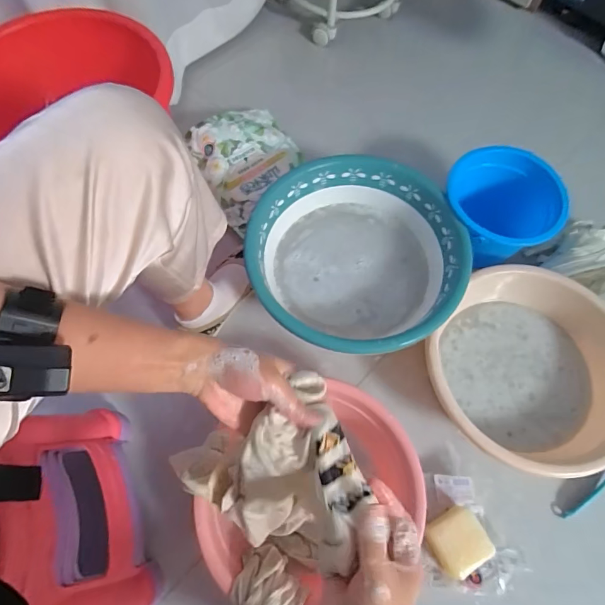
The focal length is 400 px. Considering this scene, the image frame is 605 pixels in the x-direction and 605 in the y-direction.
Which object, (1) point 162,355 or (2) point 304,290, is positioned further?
(2) point 304,290

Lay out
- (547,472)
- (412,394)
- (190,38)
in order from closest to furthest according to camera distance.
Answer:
(547,472), (412,394), (190,38)

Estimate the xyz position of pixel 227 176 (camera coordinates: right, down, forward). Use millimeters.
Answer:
(-152, -257, 821)

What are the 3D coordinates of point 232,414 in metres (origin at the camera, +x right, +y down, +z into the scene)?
(-0.061, 0.098, 0.355)

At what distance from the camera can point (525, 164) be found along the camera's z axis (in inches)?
28.85

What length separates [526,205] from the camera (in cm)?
79.2

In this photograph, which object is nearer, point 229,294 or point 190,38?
point 229,294

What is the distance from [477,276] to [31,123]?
0.646 m

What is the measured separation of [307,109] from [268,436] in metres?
1.005

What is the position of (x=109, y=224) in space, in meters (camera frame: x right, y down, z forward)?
(-0.160, -0.065, 0.335)

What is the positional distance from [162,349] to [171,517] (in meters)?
0.430

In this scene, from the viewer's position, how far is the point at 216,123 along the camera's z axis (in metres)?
0.825

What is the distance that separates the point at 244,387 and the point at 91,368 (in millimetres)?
117

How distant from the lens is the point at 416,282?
735 millimetres

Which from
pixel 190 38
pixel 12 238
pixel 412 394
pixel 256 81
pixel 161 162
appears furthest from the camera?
pixel 256 81

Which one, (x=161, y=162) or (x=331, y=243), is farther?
(x=331, y=243)

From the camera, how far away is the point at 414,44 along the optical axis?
43.76 inches

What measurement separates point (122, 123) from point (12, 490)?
332 millimetres

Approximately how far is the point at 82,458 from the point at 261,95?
3.102 ft

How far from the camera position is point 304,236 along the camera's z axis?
0.776 m

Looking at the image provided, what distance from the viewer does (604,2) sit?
1.014 metres

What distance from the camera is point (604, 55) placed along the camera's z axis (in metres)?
1.075

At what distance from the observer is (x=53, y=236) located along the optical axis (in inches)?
12.21
